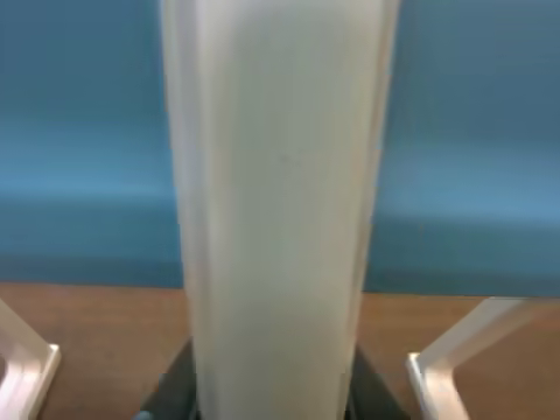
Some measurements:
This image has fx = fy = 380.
Compare the depth of the point at (533, 79) and the point at (110, 403). Which is farther? Format: JSON

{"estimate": "point at (110, 403)"}

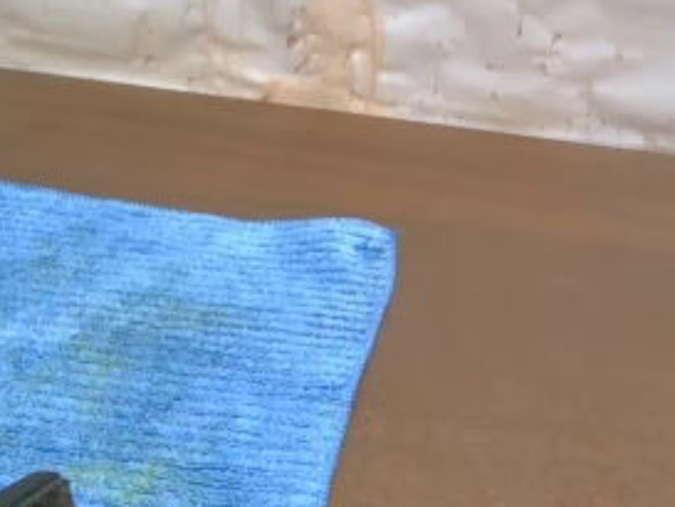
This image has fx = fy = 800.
Compare the depth of the point at (443, 280) and the point at (107, 149). Which is farther? Format: JSON

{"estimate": "point at (107, 149)"}

